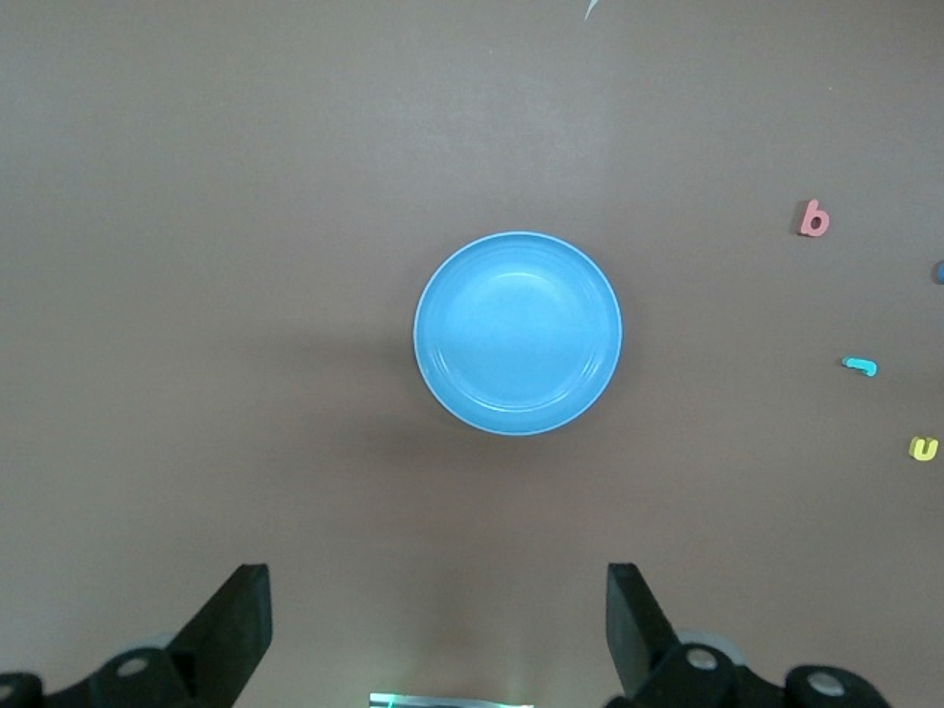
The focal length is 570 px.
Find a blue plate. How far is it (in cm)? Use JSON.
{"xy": [516, 328], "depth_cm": 56.0}
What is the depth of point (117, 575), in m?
0.626
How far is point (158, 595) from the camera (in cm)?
63.2
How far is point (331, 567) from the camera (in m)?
0.625
